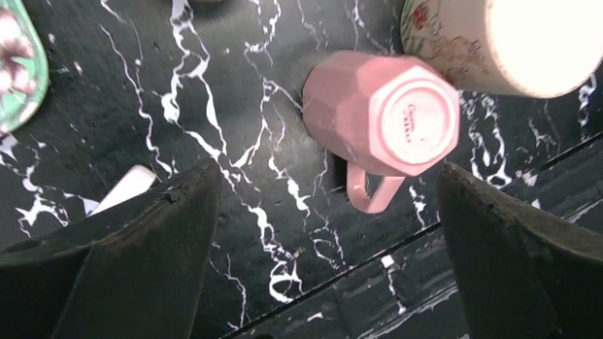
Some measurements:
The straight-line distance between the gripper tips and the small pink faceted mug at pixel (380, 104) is 9.0 cm.
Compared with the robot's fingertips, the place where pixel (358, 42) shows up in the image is higher.
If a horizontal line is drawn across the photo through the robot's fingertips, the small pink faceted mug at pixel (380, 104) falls above it.
